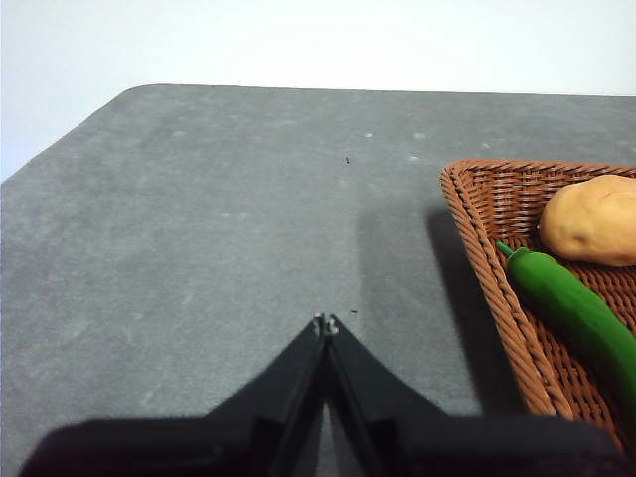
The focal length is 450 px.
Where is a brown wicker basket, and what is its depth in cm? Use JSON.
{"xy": [495, 198], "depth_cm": 36.4}
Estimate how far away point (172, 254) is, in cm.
35.2
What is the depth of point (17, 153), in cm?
77.4
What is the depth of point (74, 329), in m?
0.285
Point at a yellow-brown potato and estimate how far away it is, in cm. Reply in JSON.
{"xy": [588, 219], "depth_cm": 30.4}
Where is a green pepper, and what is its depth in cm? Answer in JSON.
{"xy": [570, 308], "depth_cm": 25.8}
